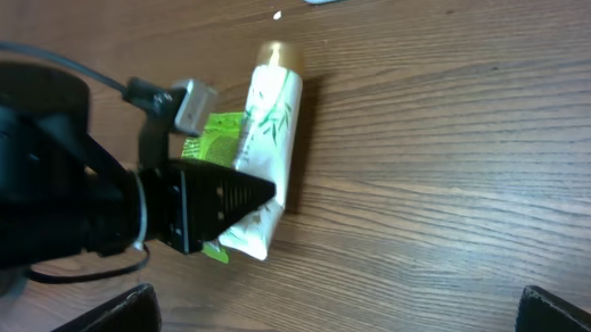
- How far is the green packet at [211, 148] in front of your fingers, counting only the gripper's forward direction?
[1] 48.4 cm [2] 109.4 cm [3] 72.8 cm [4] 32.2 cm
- [4]
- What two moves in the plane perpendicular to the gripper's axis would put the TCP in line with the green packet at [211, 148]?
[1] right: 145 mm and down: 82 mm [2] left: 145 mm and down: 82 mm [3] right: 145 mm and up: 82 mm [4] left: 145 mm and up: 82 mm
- [2]
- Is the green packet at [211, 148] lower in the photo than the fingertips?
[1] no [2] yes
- [1]
